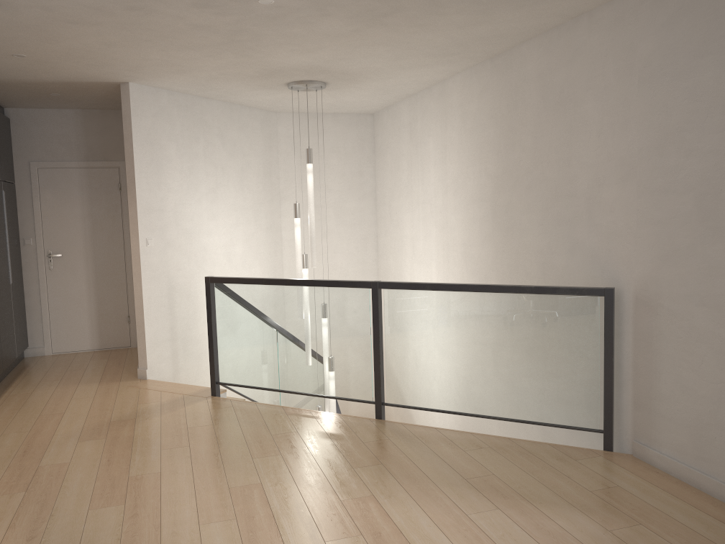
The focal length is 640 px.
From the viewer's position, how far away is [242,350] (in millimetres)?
5161

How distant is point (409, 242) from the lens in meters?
7.10

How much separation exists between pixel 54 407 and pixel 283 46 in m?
3.37

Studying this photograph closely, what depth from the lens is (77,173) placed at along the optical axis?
7.06 meters

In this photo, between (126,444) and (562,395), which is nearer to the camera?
(562,395)

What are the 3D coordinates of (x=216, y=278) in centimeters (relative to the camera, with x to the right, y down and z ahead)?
(-119, 6, 519)

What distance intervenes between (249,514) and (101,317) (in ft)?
15.6

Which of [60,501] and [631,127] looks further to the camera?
[631,127]

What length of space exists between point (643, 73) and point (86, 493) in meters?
3.87

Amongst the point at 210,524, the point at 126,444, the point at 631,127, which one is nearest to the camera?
the point at 210,524

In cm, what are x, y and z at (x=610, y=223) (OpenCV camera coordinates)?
(152, -30, 389)

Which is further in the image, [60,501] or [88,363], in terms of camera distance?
[88,363]

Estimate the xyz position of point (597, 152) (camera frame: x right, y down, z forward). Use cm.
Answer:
(147, -75, 397)

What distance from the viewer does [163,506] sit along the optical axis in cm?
335

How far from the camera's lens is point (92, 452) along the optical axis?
4.13 meters

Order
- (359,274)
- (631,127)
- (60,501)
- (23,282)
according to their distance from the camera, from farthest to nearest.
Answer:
(359,274) > (23,282) > (631,127) > (60,501)

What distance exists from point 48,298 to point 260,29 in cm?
447

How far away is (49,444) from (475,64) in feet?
14.3

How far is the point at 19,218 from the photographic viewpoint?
6.93 meters

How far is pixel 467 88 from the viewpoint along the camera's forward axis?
18.3 feet

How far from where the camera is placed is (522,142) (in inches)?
188

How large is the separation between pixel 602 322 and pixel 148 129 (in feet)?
14.0

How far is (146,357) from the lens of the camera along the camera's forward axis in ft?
19.4
